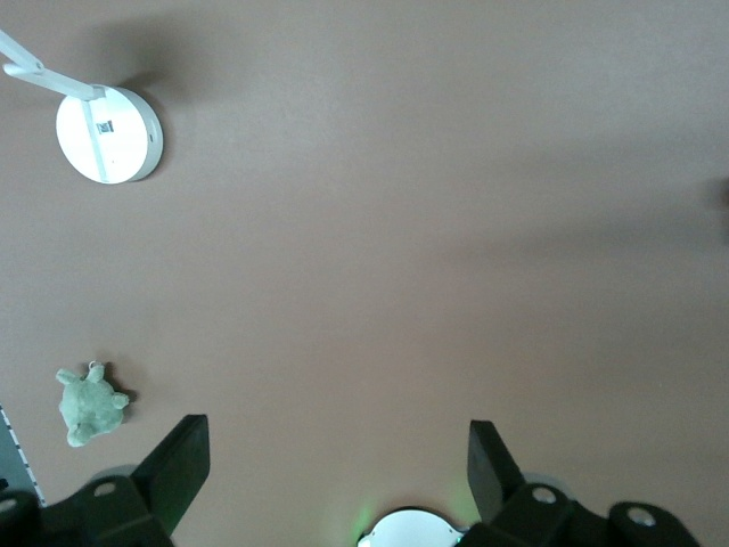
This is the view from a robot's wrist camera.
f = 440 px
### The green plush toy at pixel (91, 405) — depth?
65.6 cm

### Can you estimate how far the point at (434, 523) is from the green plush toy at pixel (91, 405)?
55.7 cm

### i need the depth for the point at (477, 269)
58.1 cm

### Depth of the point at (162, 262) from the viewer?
62.0 cm

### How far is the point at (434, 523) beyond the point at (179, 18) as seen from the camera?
17.4 cm

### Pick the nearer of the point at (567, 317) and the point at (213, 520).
The point at (567, 317)

